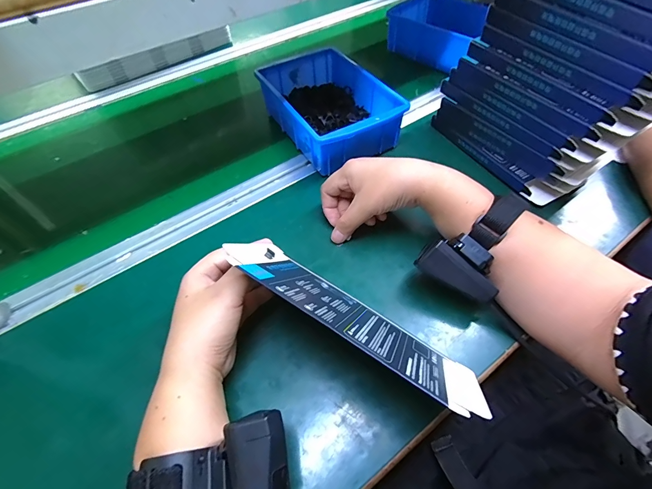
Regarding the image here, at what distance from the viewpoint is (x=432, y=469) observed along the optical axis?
349 millimetres

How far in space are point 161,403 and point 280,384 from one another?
102mm

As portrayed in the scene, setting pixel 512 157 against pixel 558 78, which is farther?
pixel 512 157

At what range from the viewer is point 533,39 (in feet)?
1.099

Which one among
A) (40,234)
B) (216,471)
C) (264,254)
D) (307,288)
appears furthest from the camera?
(40,234)

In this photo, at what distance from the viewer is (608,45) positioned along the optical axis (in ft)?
0.945

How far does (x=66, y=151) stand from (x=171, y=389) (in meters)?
0.482

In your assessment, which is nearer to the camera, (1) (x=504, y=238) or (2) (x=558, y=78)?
(1) (x=504, y=238)

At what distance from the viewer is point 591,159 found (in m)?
0.334

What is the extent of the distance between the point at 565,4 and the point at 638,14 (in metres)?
0.060

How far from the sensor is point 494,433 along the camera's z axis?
0.354 meters

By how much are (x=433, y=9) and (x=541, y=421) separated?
68.3 centimetres

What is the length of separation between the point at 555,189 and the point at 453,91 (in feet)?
0.577

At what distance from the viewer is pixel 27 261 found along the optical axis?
36.6 cm

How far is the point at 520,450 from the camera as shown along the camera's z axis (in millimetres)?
337

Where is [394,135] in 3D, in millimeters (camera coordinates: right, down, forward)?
(93, -147, 446)

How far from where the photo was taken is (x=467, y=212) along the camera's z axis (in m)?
0.299

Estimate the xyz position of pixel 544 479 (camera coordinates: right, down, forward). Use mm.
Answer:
(209, 225, 314)

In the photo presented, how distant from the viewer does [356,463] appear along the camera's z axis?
0.252m

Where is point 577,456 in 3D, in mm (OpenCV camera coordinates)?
(254, 214, 332)

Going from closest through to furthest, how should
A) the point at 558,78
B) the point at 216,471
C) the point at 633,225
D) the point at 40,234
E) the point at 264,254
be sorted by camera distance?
the point at 216,471 < the point at 264,254 < the point at 558,78 < the point at 633,225 < the point at 40,234

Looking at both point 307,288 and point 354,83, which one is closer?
point 307,288

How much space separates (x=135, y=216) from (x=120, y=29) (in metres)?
0.226
